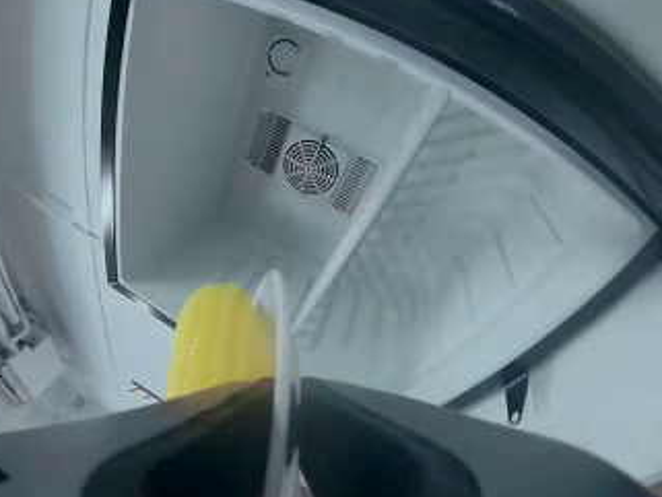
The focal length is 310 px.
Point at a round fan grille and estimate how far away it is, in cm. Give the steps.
Pixel: (310, 166)
Edges: (283, 167), (337, 167)
Size in the image = 337 - 283 = 54 px
Physical size: about 7.7 cm
Depth = focal length * physical size / size in the image = 310 * 7.7 / 54 = 44.2 cm
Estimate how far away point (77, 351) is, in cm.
269.4
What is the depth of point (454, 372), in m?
0.286
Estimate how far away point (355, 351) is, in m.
0.430
